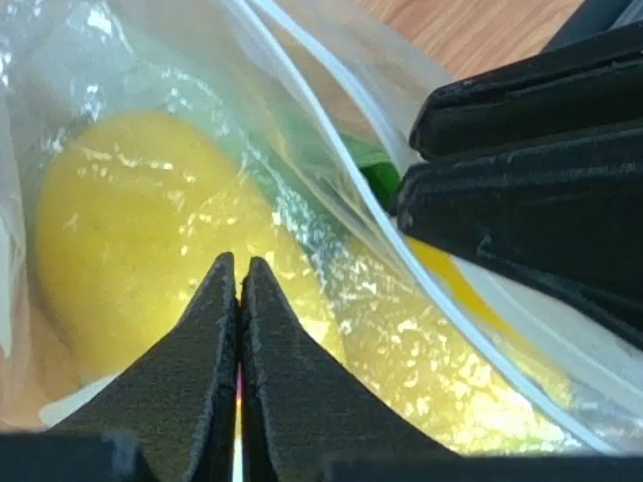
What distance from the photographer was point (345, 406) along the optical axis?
0.289 feet

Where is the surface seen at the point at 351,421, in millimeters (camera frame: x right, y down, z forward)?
(3, 17, 84)

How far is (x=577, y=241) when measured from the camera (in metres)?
0.126

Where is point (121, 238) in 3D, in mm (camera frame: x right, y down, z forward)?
(-42, -1, 180)

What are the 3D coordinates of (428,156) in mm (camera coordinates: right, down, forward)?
(17, -14, 142)

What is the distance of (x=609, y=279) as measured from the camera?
132 millimetres

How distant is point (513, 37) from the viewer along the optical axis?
465 millimetres

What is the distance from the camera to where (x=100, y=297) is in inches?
7.11

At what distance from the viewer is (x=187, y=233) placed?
0.178 m

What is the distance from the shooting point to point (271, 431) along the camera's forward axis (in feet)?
0.263

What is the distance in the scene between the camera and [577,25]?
1.679 ft

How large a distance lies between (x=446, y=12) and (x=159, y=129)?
0.285 m

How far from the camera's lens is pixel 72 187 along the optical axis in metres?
0.183
